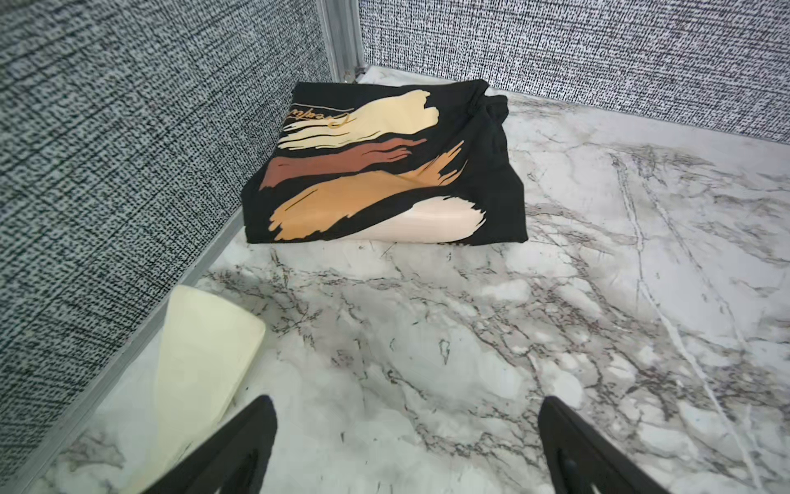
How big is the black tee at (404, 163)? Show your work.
Physical size ≈ 24.5 cm
Opposite edges: (263, 166), (509, 162)
Size in the image = √((509 - 263)² + (166 - 162)²) = 246 px
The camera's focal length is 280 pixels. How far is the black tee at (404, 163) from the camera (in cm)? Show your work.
Depth = focal length × physical size / size in the image = 280 × 24.5 / 246 = 27.9 cm
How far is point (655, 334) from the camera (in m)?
0.207
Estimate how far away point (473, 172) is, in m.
0.277
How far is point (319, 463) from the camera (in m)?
0.167
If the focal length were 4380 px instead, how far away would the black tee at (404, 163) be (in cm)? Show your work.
Depth = focal length × physical size / size in the image = 4380 × 24.5 / 246 = 436.2 cm
